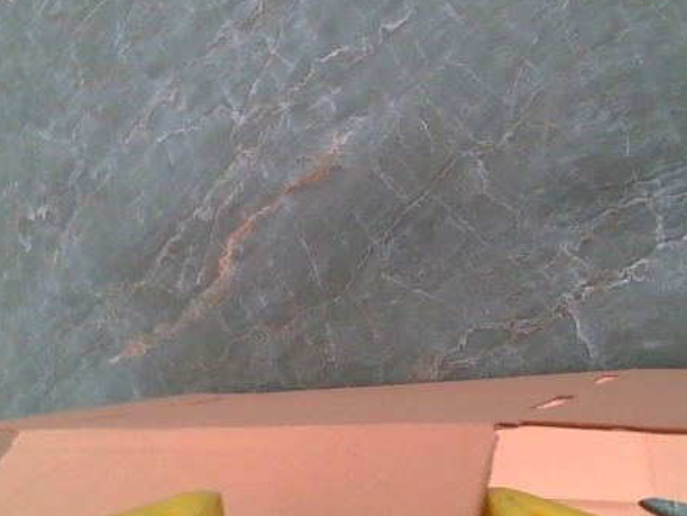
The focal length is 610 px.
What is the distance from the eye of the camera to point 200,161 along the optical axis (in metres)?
0.302

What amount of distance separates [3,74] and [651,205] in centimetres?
42.0

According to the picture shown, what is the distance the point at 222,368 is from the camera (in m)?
0.280

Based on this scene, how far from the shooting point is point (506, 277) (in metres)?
0.208

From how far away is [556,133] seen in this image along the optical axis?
0.204m

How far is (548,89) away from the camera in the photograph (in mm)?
207

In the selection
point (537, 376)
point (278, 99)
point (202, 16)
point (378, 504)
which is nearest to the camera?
point (378, 504)

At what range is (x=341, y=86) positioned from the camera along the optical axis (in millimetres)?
258

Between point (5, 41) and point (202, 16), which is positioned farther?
point (5, 41)

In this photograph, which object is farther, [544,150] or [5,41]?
[5,41]

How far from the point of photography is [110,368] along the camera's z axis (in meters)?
0.327

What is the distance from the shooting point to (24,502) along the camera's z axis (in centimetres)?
14.5

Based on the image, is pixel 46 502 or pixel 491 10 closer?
pixel 46 502

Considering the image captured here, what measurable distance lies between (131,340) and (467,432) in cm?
25.5

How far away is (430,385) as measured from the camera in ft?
0.697

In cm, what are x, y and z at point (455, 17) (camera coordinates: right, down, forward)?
(4.2, -8.9, 23.1)

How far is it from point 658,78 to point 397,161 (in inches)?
3.64

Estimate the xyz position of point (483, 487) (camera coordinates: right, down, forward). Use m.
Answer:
(0.021, 0.035, 0.091)

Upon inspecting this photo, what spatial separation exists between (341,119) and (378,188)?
0.036 m

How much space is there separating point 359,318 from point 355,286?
1.3 centimetres

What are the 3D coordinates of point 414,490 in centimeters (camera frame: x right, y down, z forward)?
(1.1, 3.7, 9.5)

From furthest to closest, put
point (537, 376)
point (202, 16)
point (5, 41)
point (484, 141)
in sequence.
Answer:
point (5, 41)
point (202, 16)
point (484, 141)
point (537, 376)

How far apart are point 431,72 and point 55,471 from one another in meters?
0.182
